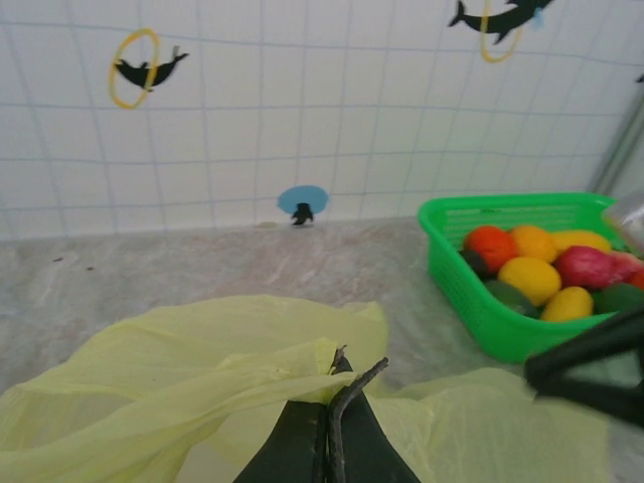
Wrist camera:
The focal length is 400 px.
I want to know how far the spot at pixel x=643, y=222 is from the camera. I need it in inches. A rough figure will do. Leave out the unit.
8
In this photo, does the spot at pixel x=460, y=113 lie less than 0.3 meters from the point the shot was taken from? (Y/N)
N
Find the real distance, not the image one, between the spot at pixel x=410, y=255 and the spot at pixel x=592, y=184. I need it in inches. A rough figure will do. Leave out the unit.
20
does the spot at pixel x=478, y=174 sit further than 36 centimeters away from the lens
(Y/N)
Y
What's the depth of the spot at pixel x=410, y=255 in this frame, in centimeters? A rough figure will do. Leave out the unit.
63
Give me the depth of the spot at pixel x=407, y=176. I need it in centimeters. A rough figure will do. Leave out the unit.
71
